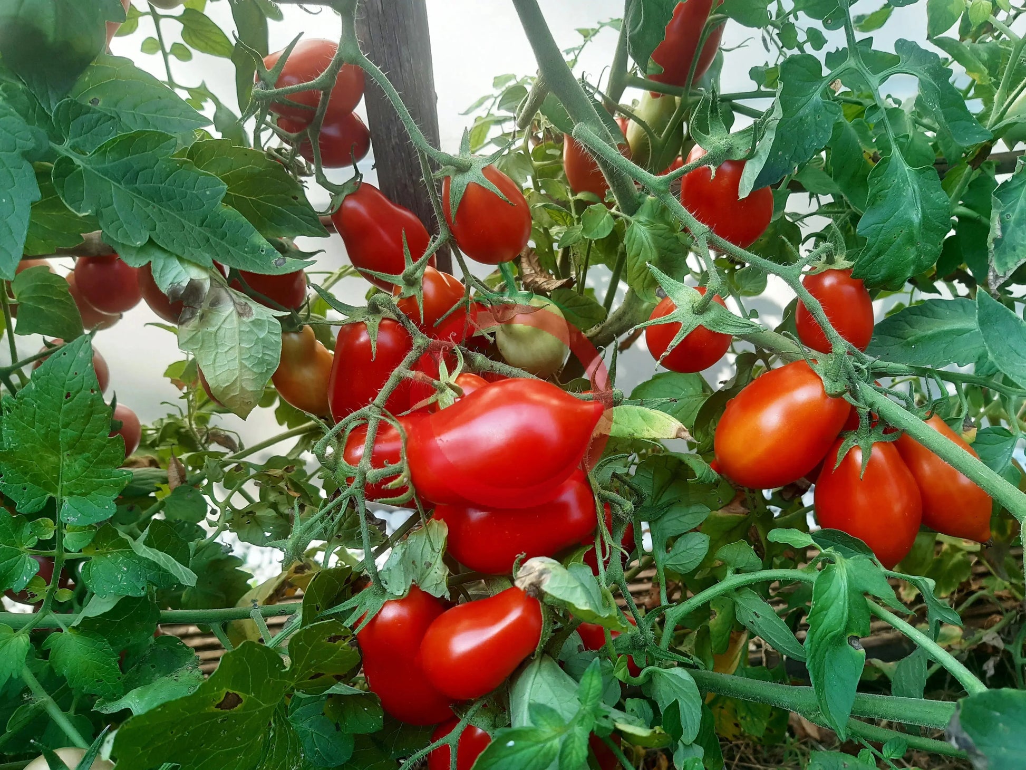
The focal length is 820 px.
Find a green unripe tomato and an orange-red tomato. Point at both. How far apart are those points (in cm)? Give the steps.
Green unripe tomato: pixel (534, 339), depth: about 41.7 cm
Orange-red tomato: pixel (870, 500), depth: about 38.6 cm
Offset in the image plane: about 17.5 cm
Depth offset = 41.7 - 38.6 = 3.1 cm
Straight-line distance = sqrt(offset in the image plane^2 + depth offset^2) = sqrt(17.5^2 + 3.1^2) = 17.8 cm
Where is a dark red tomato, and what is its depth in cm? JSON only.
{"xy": [501, 444], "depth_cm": 31.4}
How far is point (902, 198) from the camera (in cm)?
37.9
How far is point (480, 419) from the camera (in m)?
0.320
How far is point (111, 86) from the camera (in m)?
0.361
